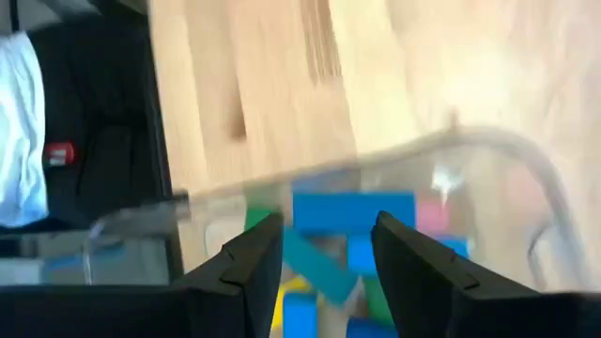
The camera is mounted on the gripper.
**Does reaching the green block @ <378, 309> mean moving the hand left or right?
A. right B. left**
A.

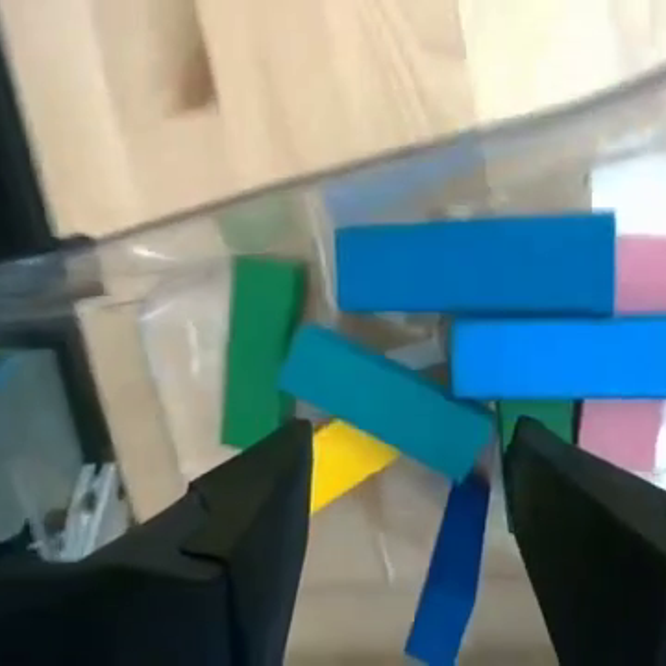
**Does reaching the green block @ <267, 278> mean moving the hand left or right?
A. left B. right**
A.

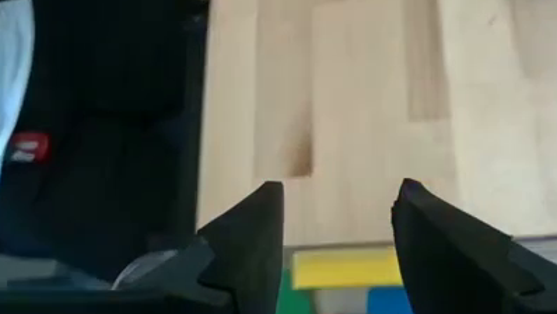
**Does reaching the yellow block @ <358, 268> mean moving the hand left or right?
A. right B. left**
A.

